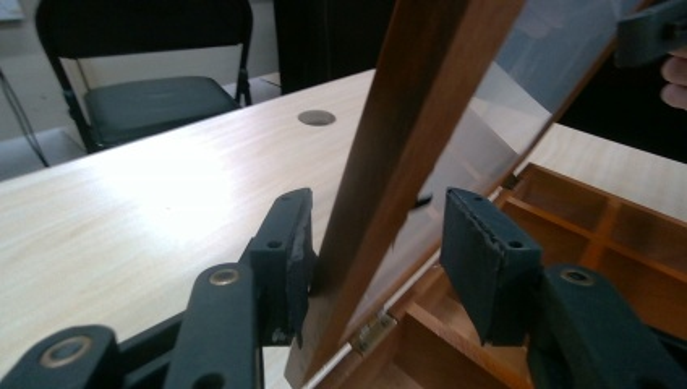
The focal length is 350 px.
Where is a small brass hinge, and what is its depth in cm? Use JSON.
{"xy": [370, 336], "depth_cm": 15.7}
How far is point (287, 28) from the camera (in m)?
1.391
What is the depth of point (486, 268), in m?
0.074
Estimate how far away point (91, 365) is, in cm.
5.0
